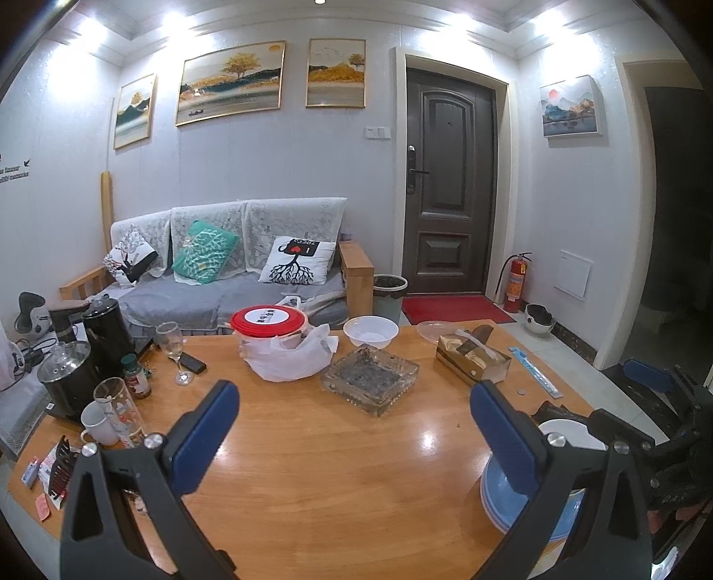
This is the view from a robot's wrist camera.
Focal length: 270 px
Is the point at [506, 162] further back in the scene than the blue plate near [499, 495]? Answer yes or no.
Yes
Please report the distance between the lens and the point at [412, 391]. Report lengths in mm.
~540 millimeters
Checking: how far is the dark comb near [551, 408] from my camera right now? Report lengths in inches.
~15.7 inches
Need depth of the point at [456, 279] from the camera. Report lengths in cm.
~235.7 centimeters
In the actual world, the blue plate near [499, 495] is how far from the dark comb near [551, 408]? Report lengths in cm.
~23.0 centimeters
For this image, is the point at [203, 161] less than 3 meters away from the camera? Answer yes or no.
Yes
